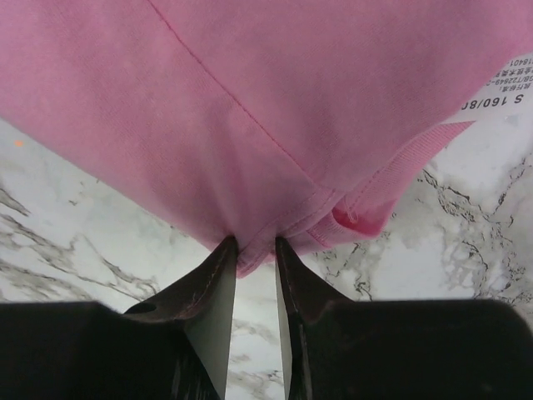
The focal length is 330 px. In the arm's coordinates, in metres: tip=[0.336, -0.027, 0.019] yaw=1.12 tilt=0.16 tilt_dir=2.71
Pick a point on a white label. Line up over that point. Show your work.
White label: at (505, 96)
Where the gripper would land: (255, 244)
Error right in the image: about 0.084 m
Error up in the image: about 0.068 m
Image right, in the arm's axes = (cos(yaw), sin(yaw)) = (cos(1.12), sin(1.12)) = (0.436, 0.900)
Image up, in the arm's axes = (-sin(yaw), cos(yaw)) = (-0.900, 0.436)
Move = error right * image right + error up * image up = 0.084 * (0.436, 0.900) + 0.068 * (-0.900, 0.436) = (-0.025, 0.105) m
Goal = tip + move = (0.336, -0.027) + (-0.025, 0.105) = (0.311, 0.078) m
Distance to move = sqrt((-0.025)^2 + 0.105^2) = 0.108 m
Lined up before moving (within 0.02 m)? 0.108 >= 0.02, so no
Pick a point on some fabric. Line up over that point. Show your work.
Fabric: at (258, 120)
Where the gripper would land: (255, 244)
Error right in the image: about 0.003 m
Error up in the image: about 0.063 m
Image right, in the arm's axes = (cos(yaw), sin(yaw)) = (cos(1.12), sin(1.12)) = (0.436, 0.900)
Image up, in the arm's axes = (-sin(yaw), cos(yaw)) = (-0.900, 0.436)
Move = error right * image right + error up * image up = 0.003 * (0.436, 0.900) + 0.063 * (-0.900, 0.436) = (-0.055, 0.030) m
Goal = tip + move = (0.336, -0.027) + (-0.055, 0.030) = (0.281, 0.003) m
Distance to move = sqrt((-0.055)^2 + 0.030^2) = 0.063 m
Lined up before moving (within 0.02 m)? 0.063 >= 0.02, so no
